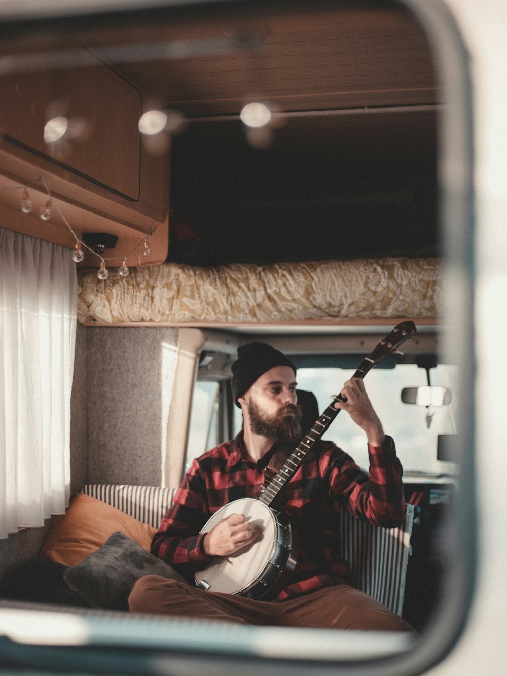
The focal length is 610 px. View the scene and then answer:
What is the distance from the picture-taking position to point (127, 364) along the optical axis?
309cm

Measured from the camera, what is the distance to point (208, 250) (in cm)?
307

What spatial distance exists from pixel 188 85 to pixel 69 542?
1.94 m

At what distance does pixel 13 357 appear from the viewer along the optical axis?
2299mm

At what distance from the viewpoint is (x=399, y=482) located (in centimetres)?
202

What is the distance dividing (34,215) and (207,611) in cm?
158

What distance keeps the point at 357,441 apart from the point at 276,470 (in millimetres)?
1363

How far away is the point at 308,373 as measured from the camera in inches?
142

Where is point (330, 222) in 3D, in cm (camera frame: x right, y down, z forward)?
(42, -63, 335)

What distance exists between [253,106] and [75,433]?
174cm

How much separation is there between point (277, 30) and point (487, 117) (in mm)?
1281

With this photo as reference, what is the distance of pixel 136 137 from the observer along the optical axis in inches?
94.7

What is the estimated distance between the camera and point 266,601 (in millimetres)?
2033

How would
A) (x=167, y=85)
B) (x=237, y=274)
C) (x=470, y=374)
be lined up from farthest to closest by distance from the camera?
(x=237, y=274) > (x=167, y=85) > (x=470, y=374)

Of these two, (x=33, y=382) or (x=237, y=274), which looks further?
(x=237, y=274)

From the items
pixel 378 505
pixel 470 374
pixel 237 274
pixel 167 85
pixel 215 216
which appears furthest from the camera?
pixel 215 216

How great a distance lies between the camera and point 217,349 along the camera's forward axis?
3301mm

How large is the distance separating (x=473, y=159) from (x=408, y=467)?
296 cm

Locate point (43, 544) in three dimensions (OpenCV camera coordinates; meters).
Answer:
(-0.91, 0.90, 2.64)

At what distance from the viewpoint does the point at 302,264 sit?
2832 millimetres

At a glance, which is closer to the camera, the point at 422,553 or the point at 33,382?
the point at 33,382

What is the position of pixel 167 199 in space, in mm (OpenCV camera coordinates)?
(-386, -619, 2729)
